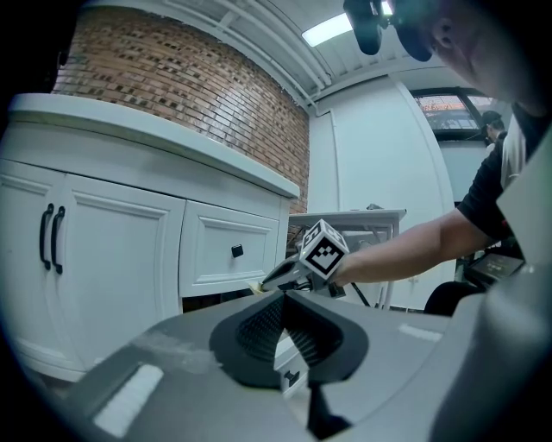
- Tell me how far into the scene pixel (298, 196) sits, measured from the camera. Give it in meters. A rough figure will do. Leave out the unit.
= 0.45
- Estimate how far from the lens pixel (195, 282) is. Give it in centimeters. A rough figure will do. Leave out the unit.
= 27
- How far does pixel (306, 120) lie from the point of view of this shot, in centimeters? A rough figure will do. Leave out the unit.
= 139
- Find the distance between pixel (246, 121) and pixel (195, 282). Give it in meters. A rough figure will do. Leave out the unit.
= 1.06
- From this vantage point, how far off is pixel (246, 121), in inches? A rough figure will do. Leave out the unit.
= 32
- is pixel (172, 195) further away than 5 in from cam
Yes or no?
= Yes
